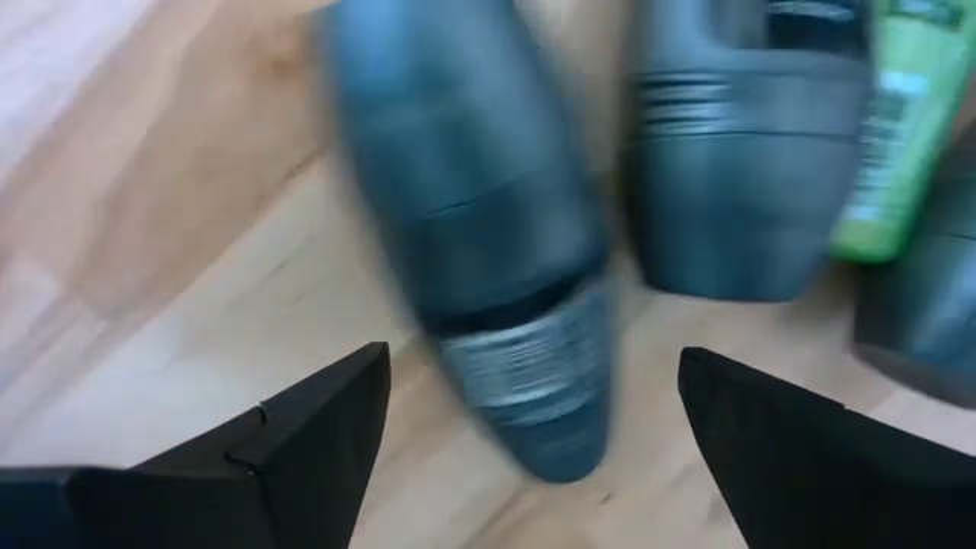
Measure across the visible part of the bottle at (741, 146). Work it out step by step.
Physical size ≈ 4.1 cm
Edges: (631, 139), (859, 154)
Apparent size = √((859 - 631)² + (154 - 139)²) = 228 px
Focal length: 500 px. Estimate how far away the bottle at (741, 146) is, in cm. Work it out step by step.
Depth = focal length × physical size / apparent size = 500 × 4.1 / 228 = 9.0 cm
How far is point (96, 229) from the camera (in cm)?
10.0
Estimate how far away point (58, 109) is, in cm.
9.3
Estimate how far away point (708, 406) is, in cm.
9.5
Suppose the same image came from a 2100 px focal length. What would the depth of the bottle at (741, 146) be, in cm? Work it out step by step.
Depth = focal length × physical size / apparent size = 2100 × 4.1 / 228 = 37.8 cm
